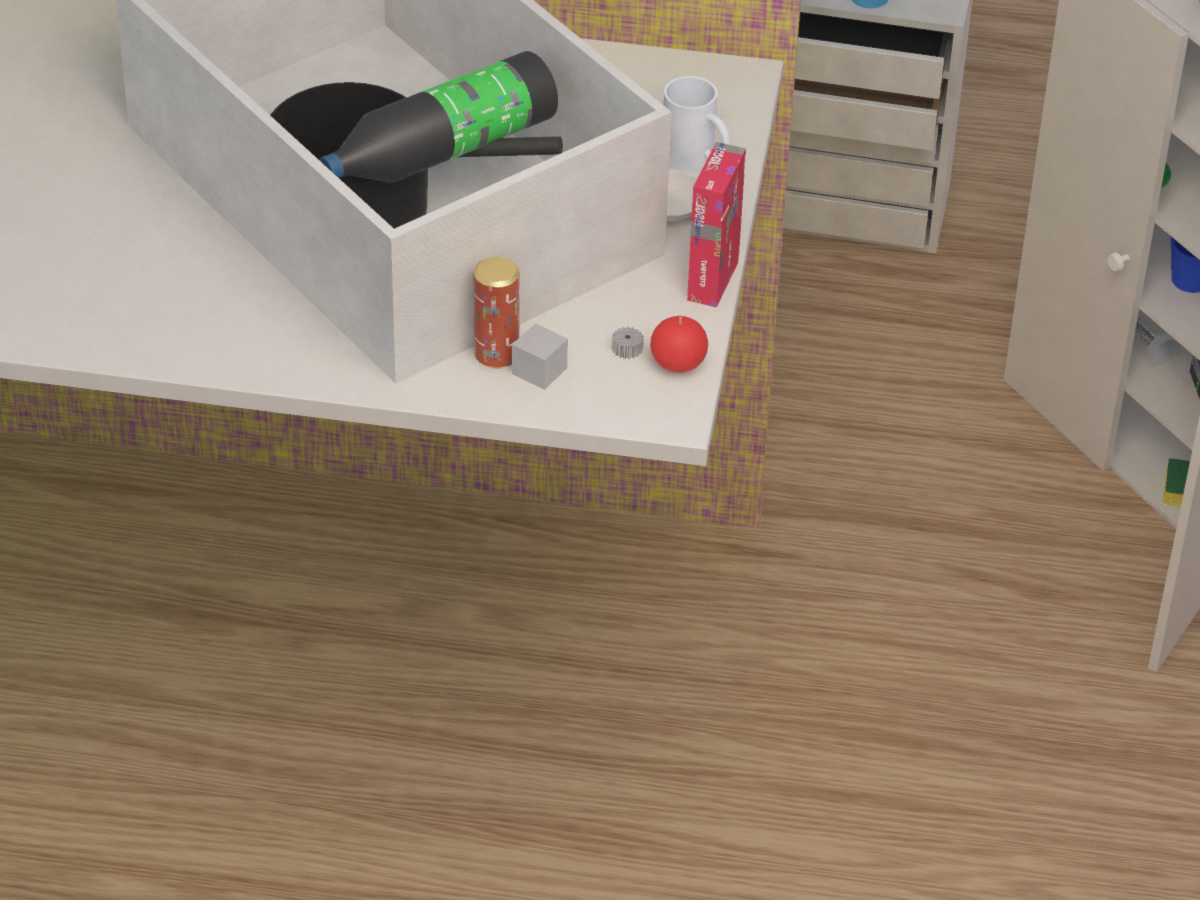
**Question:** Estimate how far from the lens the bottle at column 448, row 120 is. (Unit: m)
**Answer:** About 3.81 metres from the camera.

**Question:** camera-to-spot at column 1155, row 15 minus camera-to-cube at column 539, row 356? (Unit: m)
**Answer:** Something like 0.77 metres.

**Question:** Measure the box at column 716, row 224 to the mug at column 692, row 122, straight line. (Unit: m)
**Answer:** roughly 0.26 metres

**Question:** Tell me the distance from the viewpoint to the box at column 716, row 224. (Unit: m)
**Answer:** Depth: 3.77 metres.

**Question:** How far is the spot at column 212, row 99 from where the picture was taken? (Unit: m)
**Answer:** That's 3.84 metres.

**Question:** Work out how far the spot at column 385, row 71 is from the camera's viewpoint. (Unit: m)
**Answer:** Its depth is about 4.18 metres.

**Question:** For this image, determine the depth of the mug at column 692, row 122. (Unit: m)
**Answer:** Maybe 3.99 metres.

